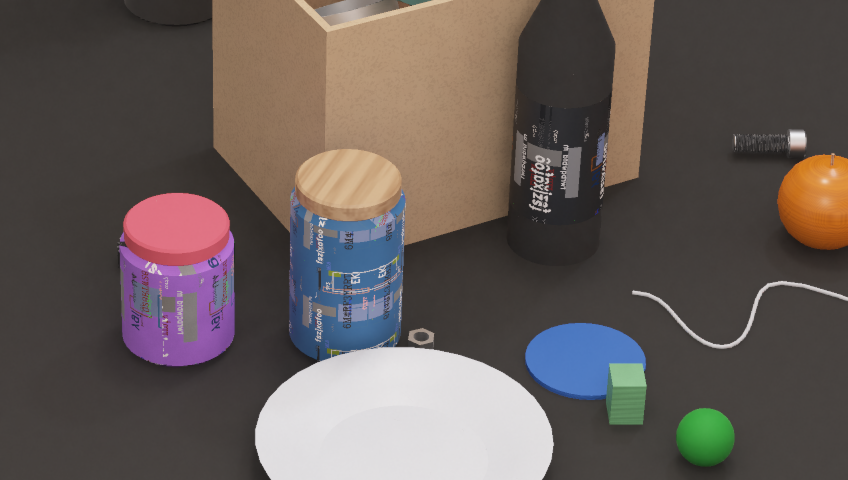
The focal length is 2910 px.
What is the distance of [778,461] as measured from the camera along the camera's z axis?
2.15 m

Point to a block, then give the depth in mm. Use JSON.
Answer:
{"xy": [626, 393], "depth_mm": 2162}

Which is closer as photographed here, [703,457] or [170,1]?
[703,457]

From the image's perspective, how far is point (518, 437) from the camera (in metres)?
2.14

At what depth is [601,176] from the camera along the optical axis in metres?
2.32

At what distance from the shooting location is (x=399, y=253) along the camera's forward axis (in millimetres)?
2192

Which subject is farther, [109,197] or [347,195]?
[109,197]

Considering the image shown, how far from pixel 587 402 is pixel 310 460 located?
0.734 feet

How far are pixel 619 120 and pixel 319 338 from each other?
35.8 cm

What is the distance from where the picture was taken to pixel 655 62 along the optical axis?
2.61 metres

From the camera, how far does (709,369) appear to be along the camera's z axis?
2.24 m

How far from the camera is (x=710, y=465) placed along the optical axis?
2.13m

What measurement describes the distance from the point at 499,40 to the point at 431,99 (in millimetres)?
71

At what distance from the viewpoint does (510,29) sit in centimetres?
229.7

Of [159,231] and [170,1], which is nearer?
[159,231]

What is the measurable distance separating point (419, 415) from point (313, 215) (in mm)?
169

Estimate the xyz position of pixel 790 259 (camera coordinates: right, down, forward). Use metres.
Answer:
(0.297, 0.016, 2.364)

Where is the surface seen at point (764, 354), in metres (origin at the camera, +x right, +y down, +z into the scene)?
(0.264, 0.089, 2.257)
